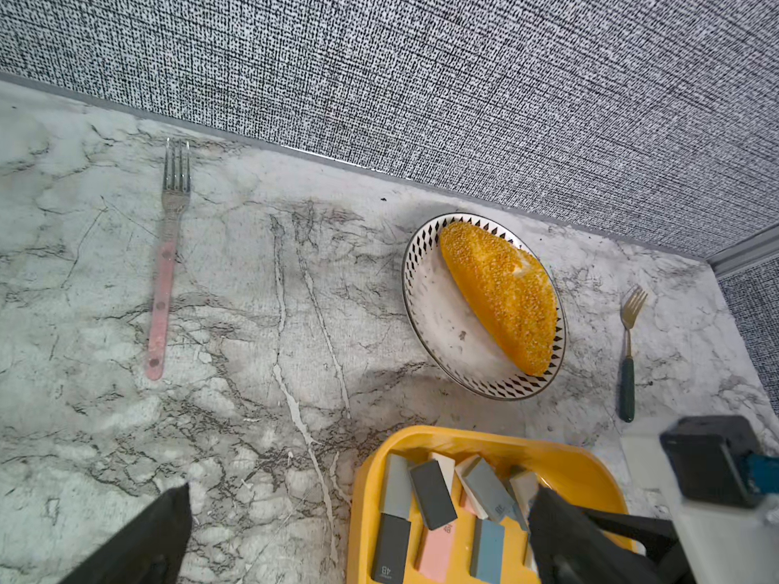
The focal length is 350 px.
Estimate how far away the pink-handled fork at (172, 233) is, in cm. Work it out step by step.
True size ≈ 22.2 cm
Edge pixels: (159, 378), (180, 144)
Apparent size = sqrt((180 - 159)^2 + (378 - 144)^2) = 235 px
Depth = focal length * true size / apparent size = 350 * 22.2 / 235 = 33.1 cm
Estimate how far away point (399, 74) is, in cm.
36.3
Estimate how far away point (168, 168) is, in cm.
33.9
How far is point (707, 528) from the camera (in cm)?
17.1
